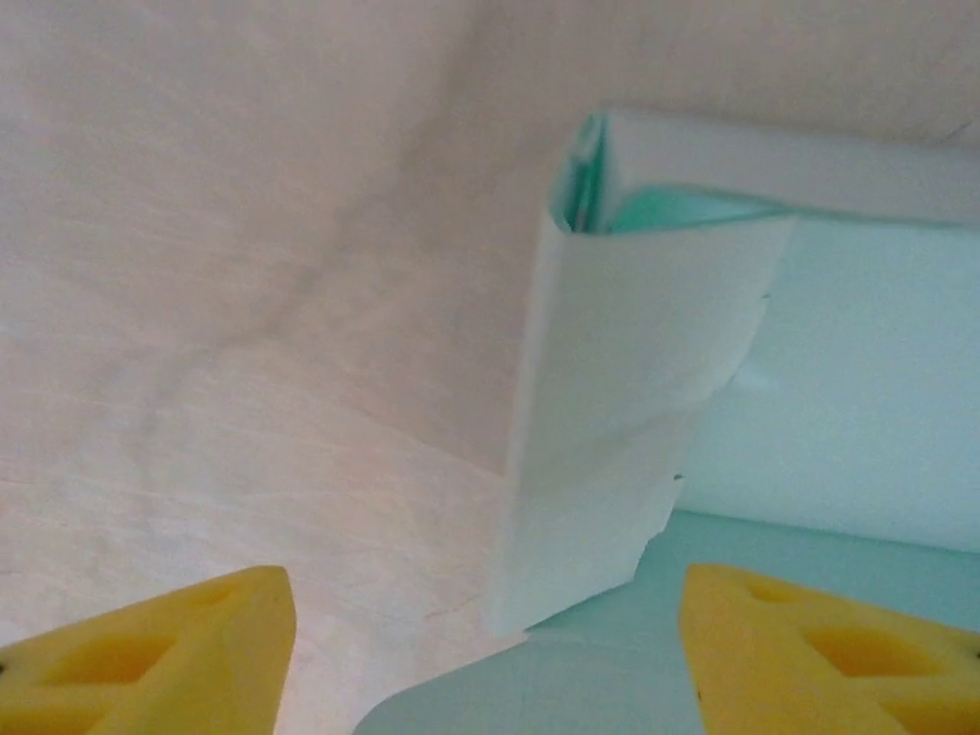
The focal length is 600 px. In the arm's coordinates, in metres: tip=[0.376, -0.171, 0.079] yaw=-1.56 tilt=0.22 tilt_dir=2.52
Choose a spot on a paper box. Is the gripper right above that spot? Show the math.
Paper box: pixel (613, 414)
Going straight down, the gripper lands at: (497, 515)
Error right in the image ~ 0.018 m
Error up in the image ~ 0.021 m
Image right, in the arm's axes = (cos(yaw), sin(yaw)) = (cos(-1.56), sin(-1.56)) = (0.011, -1.000)
Image up, in the arm's axes = (-sin(yaw), cos(yaw)) = (1.000, 0.011)
Move = error right * image right + error up * image up = 0.018 * (0.011, -1.000) + 0.021 * (1.000, 0.011) = (0.021, -0.018) m
Goal = tip + move = (0.376, -0.171) + (0.021, -0.018) = (0.397, -0.189) m
Distance to move = sqrt(0.021**2 + (-0.018)**2) = 0.028 m
Lined up (within 0.02 m)? 0.028 >= 0.02, so no
